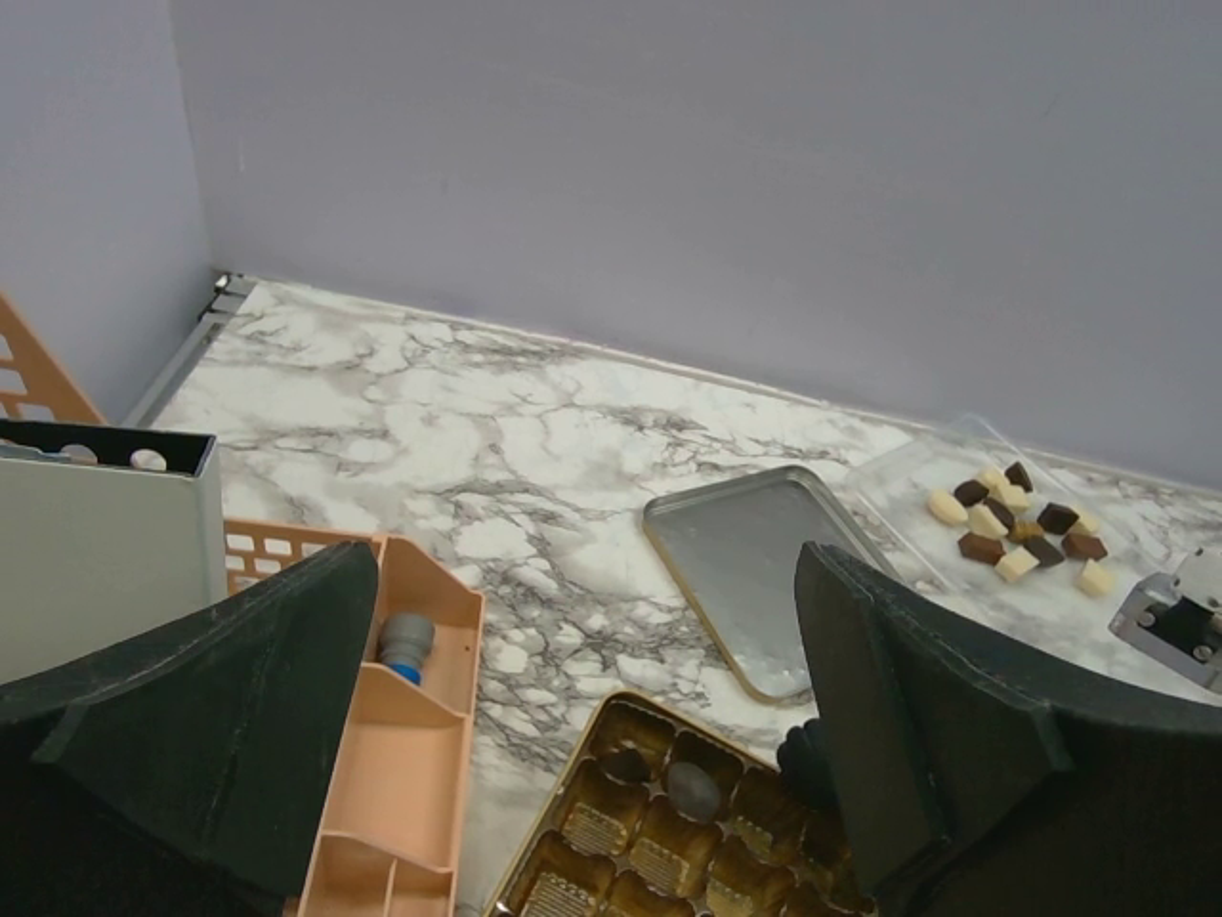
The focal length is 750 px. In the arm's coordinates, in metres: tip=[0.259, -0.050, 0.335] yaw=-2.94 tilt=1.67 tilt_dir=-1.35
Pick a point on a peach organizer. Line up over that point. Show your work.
Peach organizer: pixel (373, 784)
Going straight down, the gripper lands: below the image
Error right in the image ≈ -0.053 m
Error up in the image ≈ 0.075 m
Image right, in the arm's axes = (cos(yaw), sin(yaw)) = (cos(-2.94), sin(-2.94)) = (-0.980, -0.200)
Image up, in the arm's axes = (-sin(yaw), cos(yaw)) = (0.200, -0.980)
Move = error right × image right + error up × image up = -0.053 × (-0.980, -0.200) + 0.075 × (0.200, -0.980) = (0.067, -0.063) m
New position = tip + move = (0.259, -0.050) + (0.067, -0.063) = (0.326, -0.113) m
Length of the move = √(0.067² + (-0.063)²) = 0.092 m
Already lined up (within 0.02 m)? 0.092 ≥ 0.02, so no
